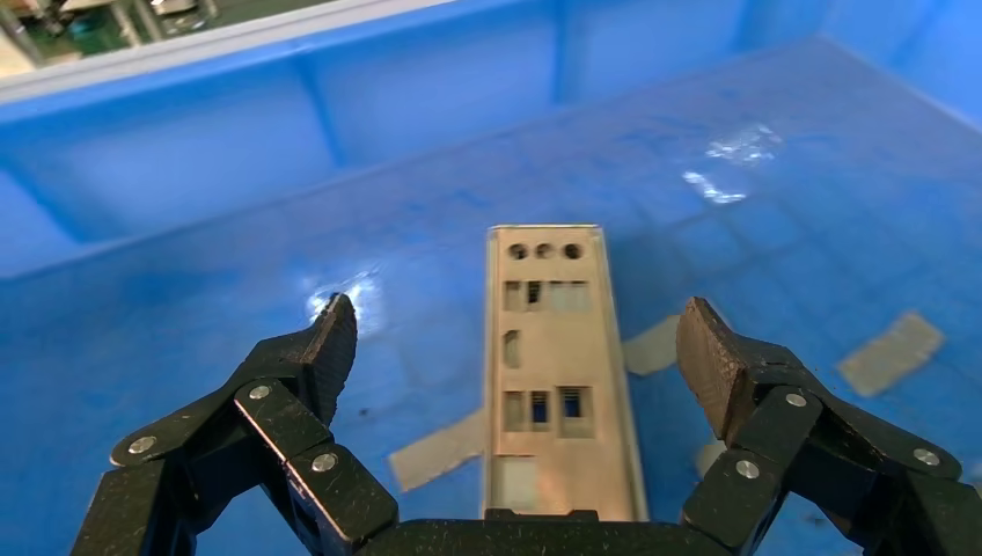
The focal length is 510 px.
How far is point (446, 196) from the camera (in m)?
0.282
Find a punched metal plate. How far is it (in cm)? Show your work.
Position in the image: (558, 382)
Opposite edges: (484, 372), (624, 372)
Apparent size = 624 − 484 = 140 px
True size ≈ 5.4 cm
Depth = focal length × true size / apparent size = 510 × 5.4 / 140 = 19.7 cm
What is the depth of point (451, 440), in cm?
20.0
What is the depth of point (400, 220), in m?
0.273
